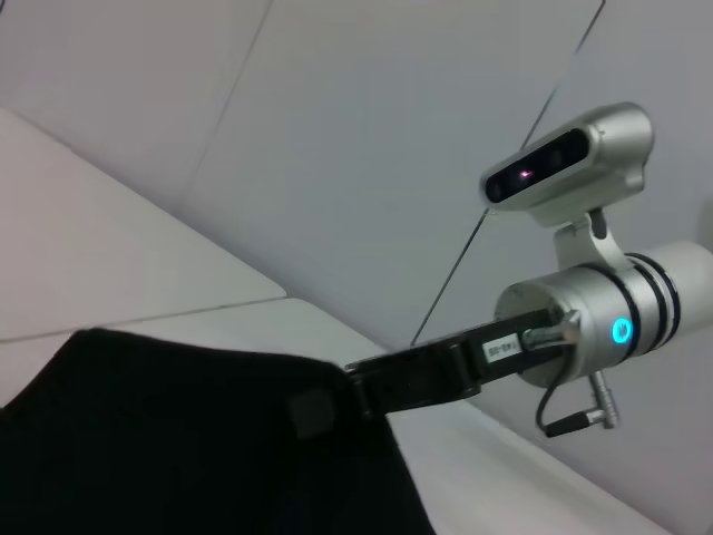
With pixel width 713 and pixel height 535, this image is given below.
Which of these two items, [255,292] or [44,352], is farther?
[255,292]

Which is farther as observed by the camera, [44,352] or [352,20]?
[352,20]

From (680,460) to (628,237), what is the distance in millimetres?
255

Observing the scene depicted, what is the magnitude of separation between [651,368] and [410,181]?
0.353 metres

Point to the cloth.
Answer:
[157,445]

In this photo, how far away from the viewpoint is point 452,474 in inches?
23.92

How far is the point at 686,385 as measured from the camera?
2.488ft

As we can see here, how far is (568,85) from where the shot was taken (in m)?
0.782

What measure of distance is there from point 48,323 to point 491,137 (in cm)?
53.8

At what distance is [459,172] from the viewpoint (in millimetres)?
830

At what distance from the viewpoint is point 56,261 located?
0.617 metres

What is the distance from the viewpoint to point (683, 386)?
0.760 meters

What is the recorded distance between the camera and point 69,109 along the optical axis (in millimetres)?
1007

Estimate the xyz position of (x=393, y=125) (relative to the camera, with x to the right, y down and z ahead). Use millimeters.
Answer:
(56, -184, 855)

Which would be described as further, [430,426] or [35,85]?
[35,85]

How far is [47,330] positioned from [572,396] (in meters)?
0.578

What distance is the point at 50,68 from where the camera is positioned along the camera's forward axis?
39.70 inches

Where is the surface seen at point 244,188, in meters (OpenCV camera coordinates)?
(-0.143, -0.114, 0.931)
